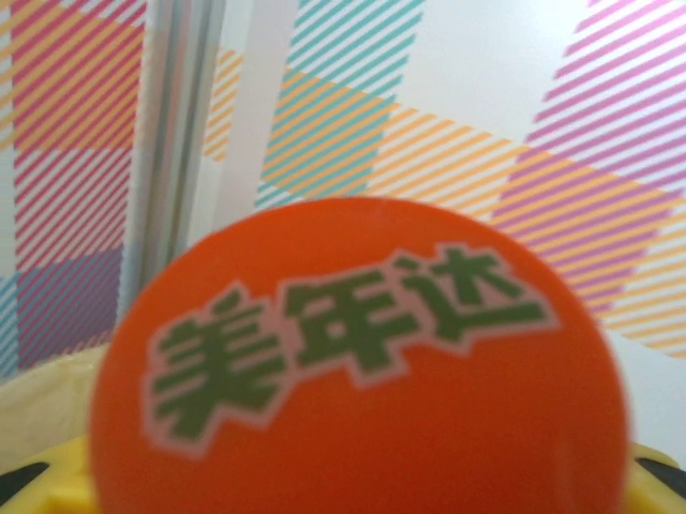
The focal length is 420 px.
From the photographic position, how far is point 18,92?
0.24 metres

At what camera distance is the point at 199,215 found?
1.232ft

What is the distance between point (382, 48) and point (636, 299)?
223 mm

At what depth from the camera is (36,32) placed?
0.781 ft

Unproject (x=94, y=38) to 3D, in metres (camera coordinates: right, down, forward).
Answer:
(-0.156, -0.142, 0.267)

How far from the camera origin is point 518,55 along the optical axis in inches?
9.64

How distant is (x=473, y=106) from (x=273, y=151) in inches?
5.93

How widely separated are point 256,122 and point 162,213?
0.11 meters

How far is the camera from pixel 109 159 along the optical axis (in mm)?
317

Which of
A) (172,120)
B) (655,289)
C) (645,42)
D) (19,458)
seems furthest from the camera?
(172,120)

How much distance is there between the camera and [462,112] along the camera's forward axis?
0.27m

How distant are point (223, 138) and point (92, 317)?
195mm

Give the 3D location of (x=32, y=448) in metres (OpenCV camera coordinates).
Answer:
(-0.201, 0.125, 0.275)

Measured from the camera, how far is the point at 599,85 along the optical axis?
0.23m

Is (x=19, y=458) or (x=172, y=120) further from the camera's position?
(x=172, y=120)

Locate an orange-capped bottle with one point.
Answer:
(356, 365)

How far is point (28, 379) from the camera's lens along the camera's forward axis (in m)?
0.26

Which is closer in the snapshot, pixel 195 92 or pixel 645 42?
pixel 645 42
